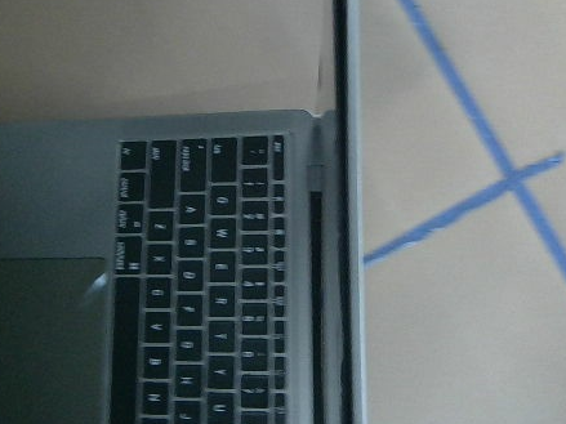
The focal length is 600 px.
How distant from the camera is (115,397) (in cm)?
33.1

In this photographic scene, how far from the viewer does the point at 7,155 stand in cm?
37.9

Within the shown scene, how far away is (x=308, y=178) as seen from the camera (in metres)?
0.335

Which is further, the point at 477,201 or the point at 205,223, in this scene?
the point at 477,201

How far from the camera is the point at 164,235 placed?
1.131ft

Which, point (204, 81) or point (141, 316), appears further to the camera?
point (204, 81)

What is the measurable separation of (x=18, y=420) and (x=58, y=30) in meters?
0.242

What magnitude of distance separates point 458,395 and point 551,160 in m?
0.162

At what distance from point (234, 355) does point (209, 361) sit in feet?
0.045

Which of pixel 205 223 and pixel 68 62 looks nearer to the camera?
pixel 205 223

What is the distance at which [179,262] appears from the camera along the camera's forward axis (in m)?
0.340

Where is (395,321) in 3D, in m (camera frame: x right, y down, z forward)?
(0.069, 0.067, 0.369)

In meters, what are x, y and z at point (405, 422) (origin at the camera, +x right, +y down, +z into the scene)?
(0.073, 0.126, 0.360)

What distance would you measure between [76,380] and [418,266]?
8.24 inches

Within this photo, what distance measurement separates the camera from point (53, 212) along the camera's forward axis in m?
0.363

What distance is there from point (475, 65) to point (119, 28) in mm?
238

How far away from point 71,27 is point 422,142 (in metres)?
0.243

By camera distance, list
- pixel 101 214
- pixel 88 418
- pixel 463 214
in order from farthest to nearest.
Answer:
pixel 463 214 → pixel 101 214 → pixel 88 418

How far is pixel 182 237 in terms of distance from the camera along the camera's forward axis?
0.342 metres

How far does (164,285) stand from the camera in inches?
13.34

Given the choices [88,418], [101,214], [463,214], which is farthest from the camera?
[463,214]

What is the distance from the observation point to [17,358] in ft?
1.138

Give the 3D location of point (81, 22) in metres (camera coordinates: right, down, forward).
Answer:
(-0.133, -0.126, 0.400)
